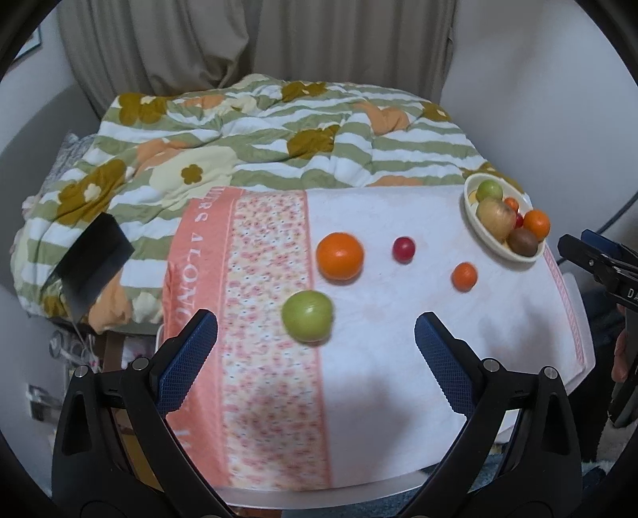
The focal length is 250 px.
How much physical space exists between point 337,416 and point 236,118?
0.912m

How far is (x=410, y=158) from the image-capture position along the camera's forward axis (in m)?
0.756

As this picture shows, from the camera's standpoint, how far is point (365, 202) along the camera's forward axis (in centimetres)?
37.5

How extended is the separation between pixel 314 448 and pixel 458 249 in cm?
33.4

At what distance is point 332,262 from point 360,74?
4.507ft

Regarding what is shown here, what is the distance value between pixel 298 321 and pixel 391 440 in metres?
0.173

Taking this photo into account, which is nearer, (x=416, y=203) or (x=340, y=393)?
(x=340, y=393)

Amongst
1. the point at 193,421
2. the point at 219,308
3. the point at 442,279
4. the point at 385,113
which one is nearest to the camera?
the point at 193,421

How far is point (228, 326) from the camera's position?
0.857 ft

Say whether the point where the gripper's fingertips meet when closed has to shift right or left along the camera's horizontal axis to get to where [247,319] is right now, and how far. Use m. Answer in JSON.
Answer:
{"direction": "left", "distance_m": 0.082}

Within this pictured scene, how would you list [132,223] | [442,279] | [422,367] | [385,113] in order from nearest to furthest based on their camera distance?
[422,367], [442,279], [132,223], [385,113]

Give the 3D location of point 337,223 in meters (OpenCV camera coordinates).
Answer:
(0.028, -0.029, 0.350)

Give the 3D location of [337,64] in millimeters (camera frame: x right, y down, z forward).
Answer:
(110, -1004, 1106)

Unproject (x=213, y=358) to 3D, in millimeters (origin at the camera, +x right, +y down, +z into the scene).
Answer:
(-118, 130, 238)

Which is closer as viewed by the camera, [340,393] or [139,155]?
[340,393]

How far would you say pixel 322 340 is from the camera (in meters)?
0.260

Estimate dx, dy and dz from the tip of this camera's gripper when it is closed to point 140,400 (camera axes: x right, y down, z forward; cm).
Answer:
(-5.1, 1.0, -8.5)

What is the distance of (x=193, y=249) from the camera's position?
30.4 cm

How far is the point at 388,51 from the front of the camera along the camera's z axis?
104.0cm

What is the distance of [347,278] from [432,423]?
0.208m

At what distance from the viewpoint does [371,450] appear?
7.37 inches

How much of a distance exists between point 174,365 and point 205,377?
20.6 cm

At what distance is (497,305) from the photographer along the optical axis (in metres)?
0.282

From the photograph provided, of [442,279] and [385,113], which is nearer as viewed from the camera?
[442,279]

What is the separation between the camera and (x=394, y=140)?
81.9 cm

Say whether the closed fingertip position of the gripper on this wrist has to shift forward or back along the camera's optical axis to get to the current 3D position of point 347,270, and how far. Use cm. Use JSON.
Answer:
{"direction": "forward", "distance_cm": 14.5}

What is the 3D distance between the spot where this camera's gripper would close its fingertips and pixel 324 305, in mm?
110
